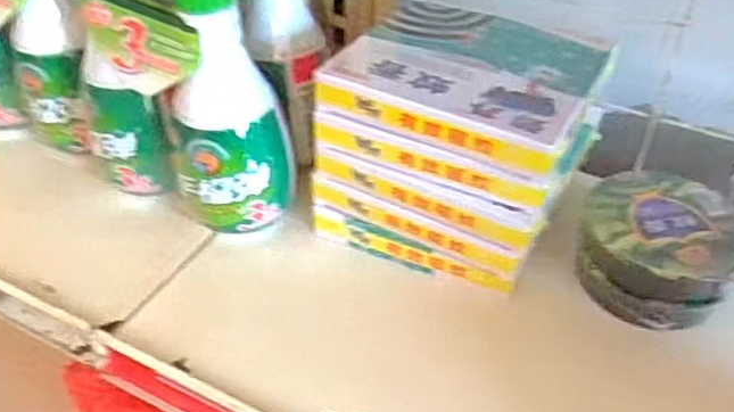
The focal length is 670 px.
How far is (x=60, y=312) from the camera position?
401mm

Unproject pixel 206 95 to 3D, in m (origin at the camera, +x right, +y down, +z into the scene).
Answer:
(-0.094, -0.065, 0.396)

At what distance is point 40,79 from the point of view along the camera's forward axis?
0.477 metres

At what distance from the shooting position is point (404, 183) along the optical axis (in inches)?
15.46

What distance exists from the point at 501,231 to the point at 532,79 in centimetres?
9.0

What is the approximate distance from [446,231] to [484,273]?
0.038 metres

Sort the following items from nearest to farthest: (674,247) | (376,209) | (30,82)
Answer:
1. (674,247)
2. (376,209)
3. (30,82)

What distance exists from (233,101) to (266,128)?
1.04 inches

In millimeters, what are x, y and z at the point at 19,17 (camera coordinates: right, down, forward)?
(-237, -128, 467)

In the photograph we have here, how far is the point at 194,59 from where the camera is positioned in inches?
15.31

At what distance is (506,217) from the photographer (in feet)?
1.210

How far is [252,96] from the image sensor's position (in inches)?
16.14

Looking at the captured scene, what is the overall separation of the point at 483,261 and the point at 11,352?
0.683 meters

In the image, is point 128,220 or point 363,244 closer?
point 363,244

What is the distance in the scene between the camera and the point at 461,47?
41.1cm

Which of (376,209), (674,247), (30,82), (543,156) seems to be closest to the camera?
(543,156)

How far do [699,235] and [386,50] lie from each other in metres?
0.216

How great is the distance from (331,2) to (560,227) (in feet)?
0.795

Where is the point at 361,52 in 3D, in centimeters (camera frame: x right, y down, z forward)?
(-0.3, -9.1, 39.9)

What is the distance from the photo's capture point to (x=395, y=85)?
14.74 inches

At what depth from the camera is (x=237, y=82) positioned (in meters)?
0.403

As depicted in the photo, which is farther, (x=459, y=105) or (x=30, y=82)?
(x=30, y=82)
